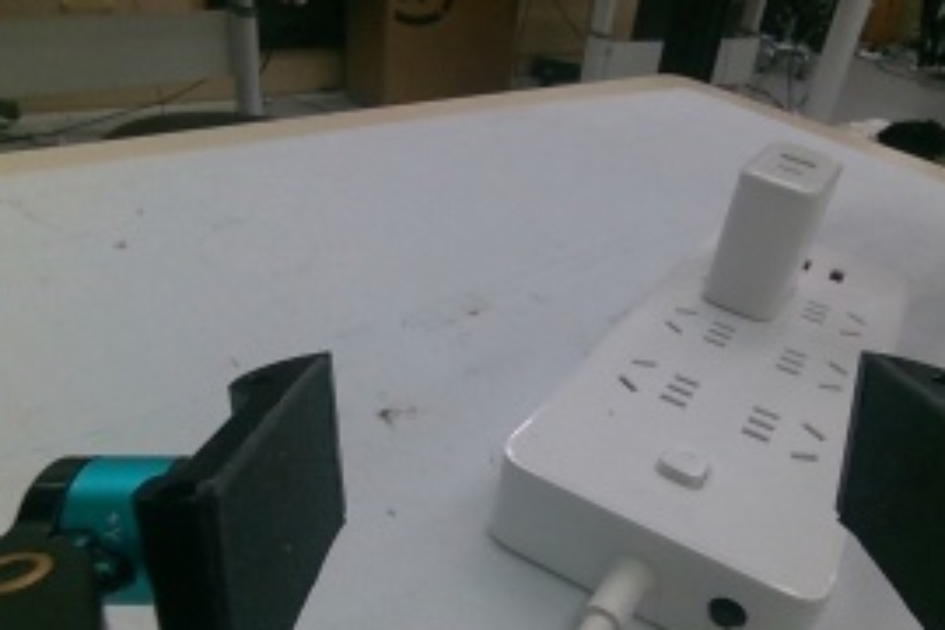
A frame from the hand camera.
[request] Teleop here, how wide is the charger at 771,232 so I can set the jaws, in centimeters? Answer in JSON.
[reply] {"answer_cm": 3.0}
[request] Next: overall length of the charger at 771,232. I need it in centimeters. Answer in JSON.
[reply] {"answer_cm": 6.2}
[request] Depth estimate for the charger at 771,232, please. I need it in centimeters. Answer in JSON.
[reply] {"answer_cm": 25.7}
